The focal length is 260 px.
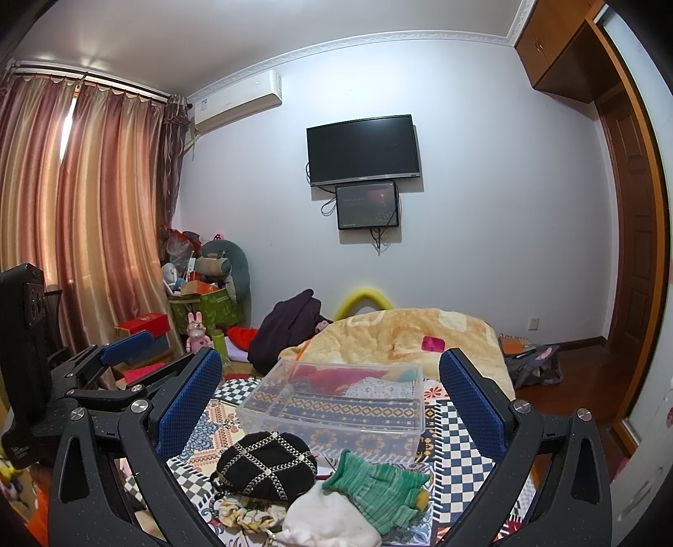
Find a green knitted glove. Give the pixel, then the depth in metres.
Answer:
[379,484], 0.201 metres

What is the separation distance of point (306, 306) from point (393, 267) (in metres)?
0.750

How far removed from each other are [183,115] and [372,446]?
108.24 inches

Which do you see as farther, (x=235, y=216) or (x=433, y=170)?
(x=235, y=216)

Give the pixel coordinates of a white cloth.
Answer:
(332, 522)

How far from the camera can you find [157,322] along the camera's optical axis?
3.566ft

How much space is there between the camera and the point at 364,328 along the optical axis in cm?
97.6

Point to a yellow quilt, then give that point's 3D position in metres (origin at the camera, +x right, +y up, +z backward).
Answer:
(400, 337), at (0.257, -0.206, -0.891)

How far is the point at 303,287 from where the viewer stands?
1.886 meters

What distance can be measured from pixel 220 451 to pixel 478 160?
1.885m

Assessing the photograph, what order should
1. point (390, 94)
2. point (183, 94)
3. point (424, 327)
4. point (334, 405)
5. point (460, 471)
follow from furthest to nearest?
point (183, 94) → point (390, 94) → point (424, 327) → point (334, 405) → point (460, 471)

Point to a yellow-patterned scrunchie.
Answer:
[244,513]

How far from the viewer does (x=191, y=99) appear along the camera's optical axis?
1849 millimetres

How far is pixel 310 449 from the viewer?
0.307 m

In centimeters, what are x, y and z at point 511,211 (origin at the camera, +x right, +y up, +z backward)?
(121.2, 44.9, -136.7)

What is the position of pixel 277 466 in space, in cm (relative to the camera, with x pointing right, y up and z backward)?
(-5.8, -21.3, -23.7)

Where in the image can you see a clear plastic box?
(337, 404)

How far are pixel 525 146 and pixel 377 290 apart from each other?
1.511 meters

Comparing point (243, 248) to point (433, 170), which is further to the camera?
point (243, 248)

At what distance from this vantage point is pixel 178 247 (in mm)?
1900

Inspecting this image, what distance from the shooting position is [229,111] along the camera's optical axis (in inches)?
66.90

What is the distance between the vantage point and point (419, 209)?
1559mm
